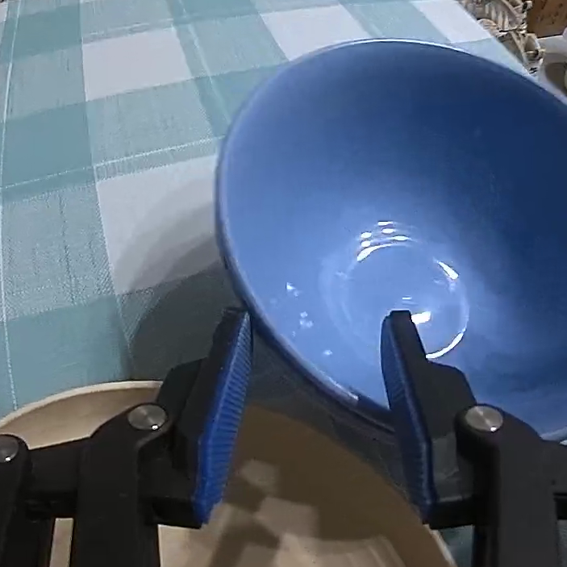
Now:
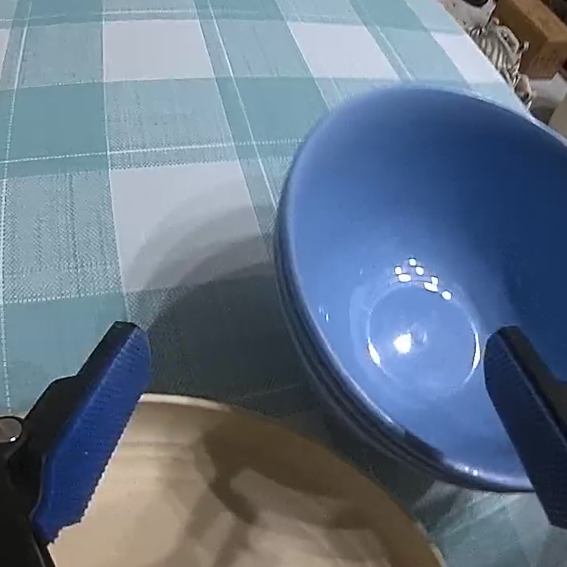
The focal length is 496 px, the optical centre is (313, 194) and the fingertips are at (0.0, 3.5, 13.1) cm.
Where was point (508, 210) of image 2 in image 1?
[471, 158]
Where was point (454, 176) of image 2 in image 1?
[408, 131]
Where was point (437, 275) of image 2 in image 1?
[417, 231]
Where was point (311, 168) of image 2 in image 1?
[244, 141]
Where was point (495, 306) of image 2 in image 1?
[494, 255]
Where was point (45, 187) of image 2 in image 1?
[37, 207]
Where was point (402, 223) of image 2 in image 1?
[363, 184]
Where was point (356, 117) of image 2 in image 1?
[291, 81]
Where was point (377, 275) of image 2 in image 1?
[348, 240]
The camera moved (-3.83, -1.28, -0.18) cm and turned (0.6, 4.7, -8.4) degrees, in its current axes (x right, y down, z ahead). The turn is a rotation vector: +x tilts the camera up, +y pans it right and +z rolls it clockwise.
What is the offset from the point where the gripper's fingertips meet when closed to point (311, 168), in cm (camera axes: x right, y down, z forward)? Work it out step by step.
Same point in image 1: (244, 141)
Lens distortion: small
Corrected for the turn = (244, 141) rotated by (-0.6, -4.7, 8.4) degrees = (210, 133)
Shift in x = 210 − 311 = -101 px
Pixels from centre = 210 − 313 = -103 px
Depth = (focal length × move right − pixels from centre × move ahead) / shift = (496 × (-3.83) − (-103) × (-0.18)) / (-101) = (-1899.68 − 18.54) / (-101) = -1918.22 / (-101) = 19.0 cm
Right of the camera = (x − centre x) × depth / focal length = (311 − 313) × 19.0 / 496 = -0.1 cm
Down from the camera = (y − centre y) × depth / focal length = (168 − 194) × 19.0 / 496 = -1.0 cm
From the fingertips = (right, down, depth) − fingertips = (-0.1, -1.0, 19.0) − (0.0, 3.5, 13.1) = (-0.1, -4.5, 5.9) cm
If I closed now, would that point be between the fingertips? no
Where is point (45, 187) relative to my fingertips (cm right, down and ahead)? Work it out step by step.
Same point in image 1: (37, 207)
Lens distortion: too large to triangulate
Depth by eye ≈ 28.5 cm
Right of the camera ≈ -17.2 cm
Down from the camera ≈ -0.4 cm
From the fingertips = (right, down, depth) − fingertips = (-17.2, -0.4, 28.5) − (0.0, 3.5, 13.1) = (-17.2, -3.9, 15.4) cm
If I closed now, would that point be between the fingertips? no
